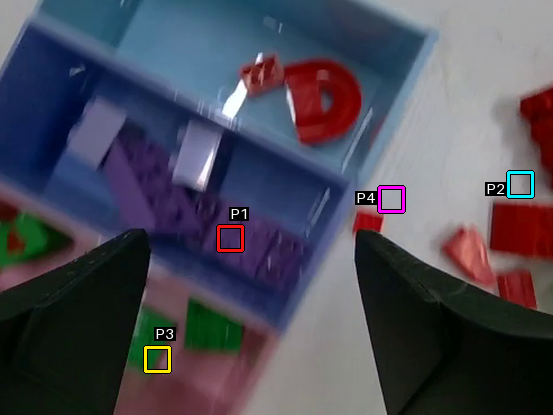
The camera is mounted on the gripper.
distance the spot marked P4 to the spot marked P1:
9.9 cm
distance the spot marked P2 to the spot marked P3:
23.7 cm
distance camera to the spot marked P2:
26.4 cm
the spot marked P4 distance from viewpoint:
26.4 cm
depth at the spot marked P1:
24.2 cm
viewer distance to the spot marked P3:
25.2 cm
